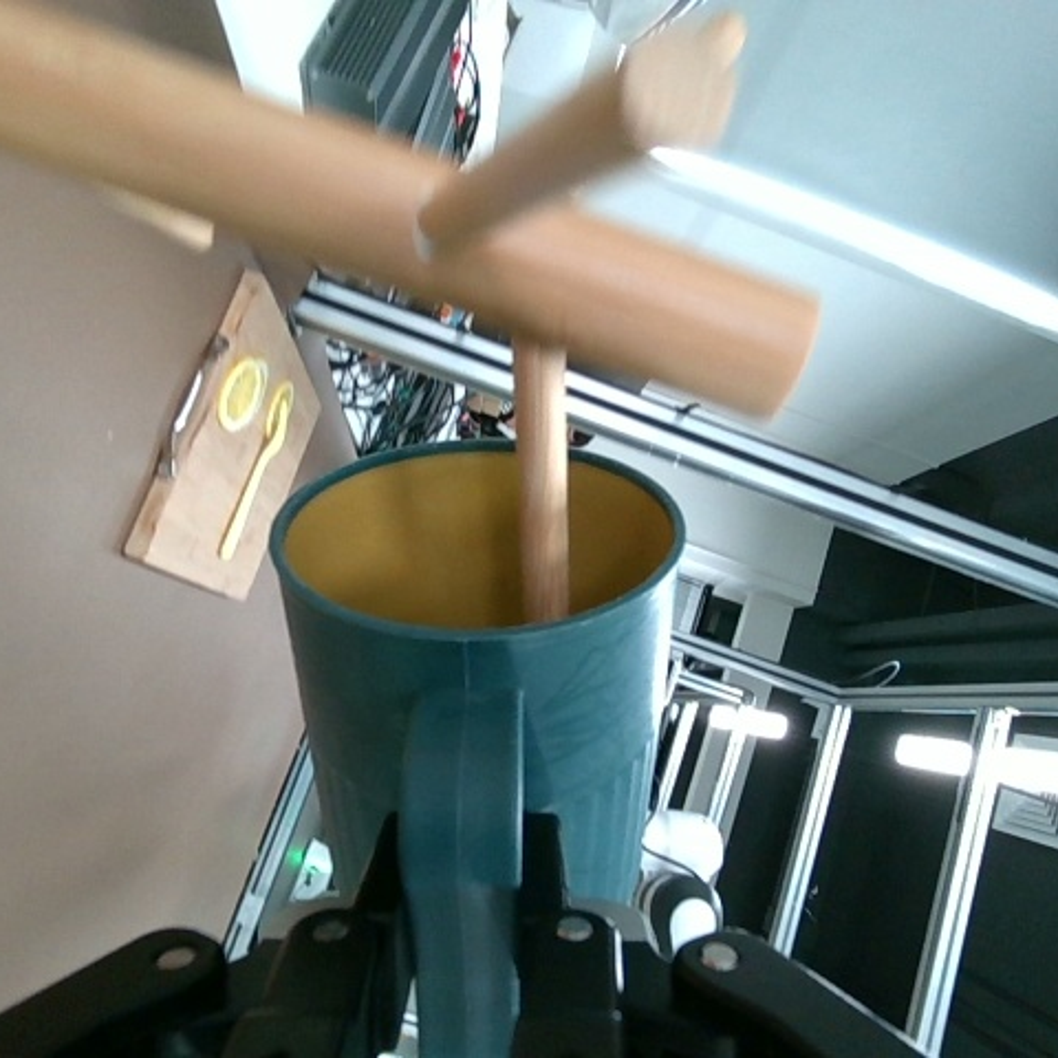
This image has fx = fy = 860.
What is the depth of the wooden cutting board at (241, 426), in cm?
74.2
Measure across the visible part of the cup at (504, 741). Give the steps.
Actual span ≈ 6.6 cm
Opposite edges: (316, 777), (658, 712)
Span in the image = √((658 − 316)² + (777 − 712)²) = 348 px
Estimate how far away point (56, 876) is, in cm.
71.7
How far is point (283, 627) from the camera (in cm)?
129.1
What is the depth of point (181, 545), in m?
0.687
